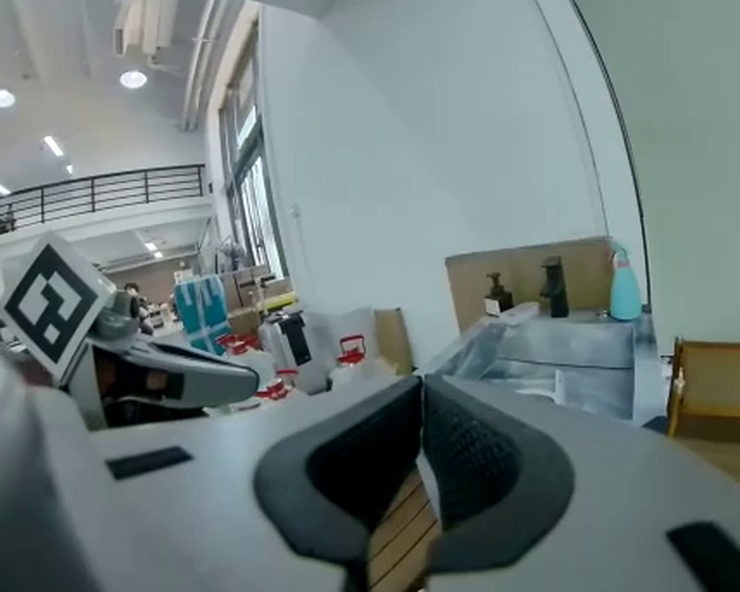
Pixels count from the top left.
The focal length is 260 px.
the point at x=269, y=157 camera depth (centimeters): 216
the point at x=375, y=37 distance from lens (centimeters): 92
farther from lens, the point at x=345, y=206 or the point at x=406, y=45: point at x=345, y=206
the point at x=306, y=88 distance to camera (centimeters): 148
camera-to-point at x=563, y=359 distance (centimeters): 59
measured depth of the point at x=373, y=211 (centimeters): 126
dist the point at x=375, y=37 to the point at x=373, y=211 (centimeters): 90
